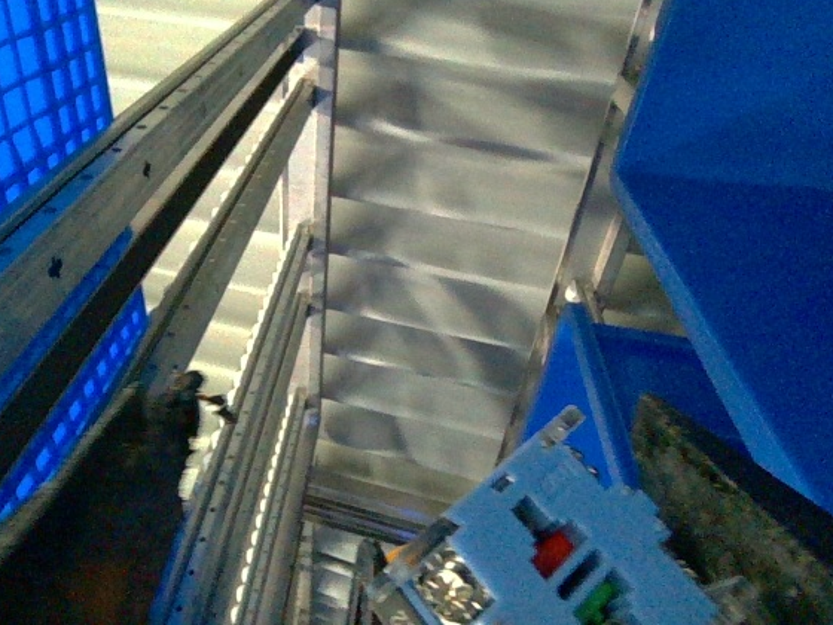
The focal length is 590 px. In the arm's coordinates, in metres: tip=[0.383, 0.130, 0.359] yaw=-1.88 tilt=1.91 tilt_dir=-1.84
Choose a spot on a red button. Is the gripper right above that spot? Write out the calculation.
Red button: at (557, 558)
Where the gripper would land: (556, 445)
Error right in the picture ≈ -0.019 m
Error up in the picture ≈ 0.002 m
Picture right, in the arm's axes = (cos(yaw), sin(yaw)) = (cos(-1.88), sin(-1.88)) = (-0.304, -0.953)
Picture up, in the arm's axes = (-sin(yaw), cos(yaw)) = (0.953, -0.304)
Move = error right · picture right + error up · picture up = -0.019 · (-0.304, -0.953) + 0.002 · (0.953, -0.304) = (0.008, 0.017) m
Goal = tip + move = (0.383, 0.130) + (0.008, 0.017) = (0.391, 0.147) m
Length of the move = √(0.008² + 0.017²) = 0.019 m
Lined up (within 0.02 m)? 0.019 < 0.02, so yes
